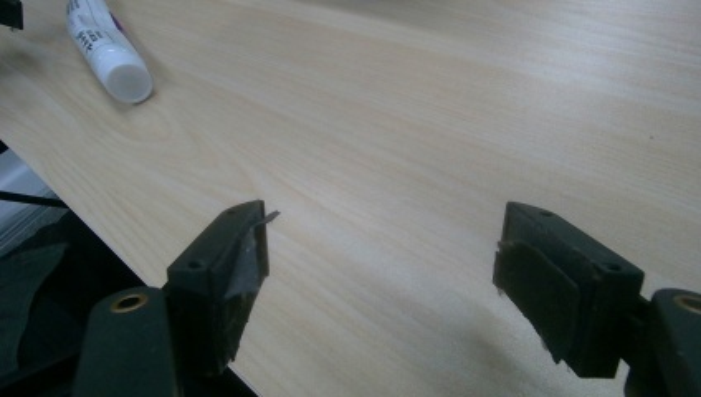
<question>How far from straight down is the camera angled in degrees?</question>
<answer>35°</answer>
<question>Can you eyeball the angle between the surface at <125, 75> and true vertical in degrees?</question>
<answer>3°</answer>
